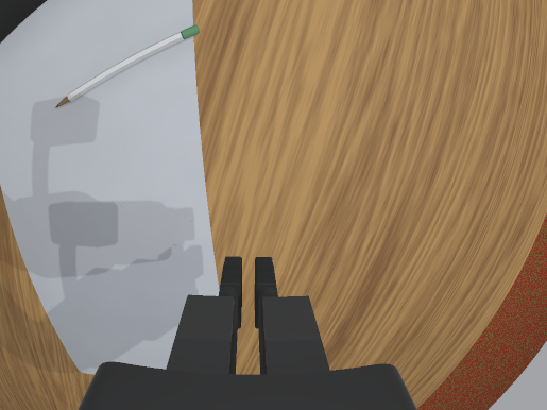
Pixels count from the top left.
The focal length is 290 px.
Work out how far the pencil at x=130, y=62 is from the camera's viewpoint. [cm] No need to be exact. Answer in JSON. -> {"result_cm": 17}
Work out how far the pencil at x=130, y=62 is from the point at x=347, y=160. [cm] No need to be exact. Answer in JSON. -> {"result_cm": 18}
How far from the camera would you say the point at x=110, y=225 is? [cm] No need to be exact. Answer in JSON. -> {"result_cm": 21}
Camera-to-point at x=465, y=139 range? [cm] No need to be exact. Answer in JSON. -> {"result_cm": 23}
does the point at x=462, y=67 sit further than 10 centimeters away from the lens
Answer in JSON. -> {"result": true}
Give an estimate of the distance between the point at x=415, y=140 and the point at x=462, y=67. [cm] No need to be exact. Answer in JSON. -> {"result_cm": 9}
